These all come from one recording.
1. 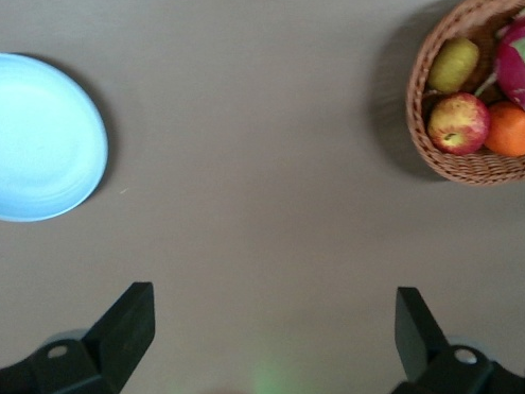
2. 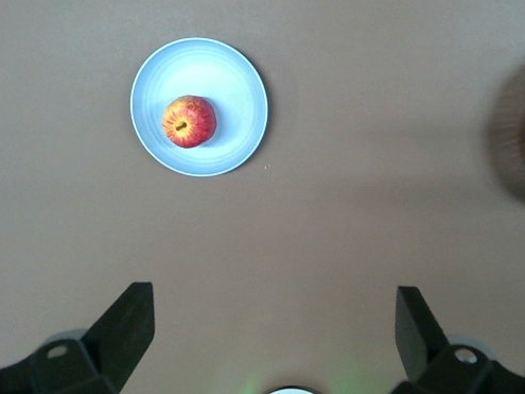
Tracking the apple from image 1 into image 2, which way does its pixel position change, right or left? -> Left
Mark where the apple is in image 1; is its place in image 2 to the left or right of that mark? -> Left
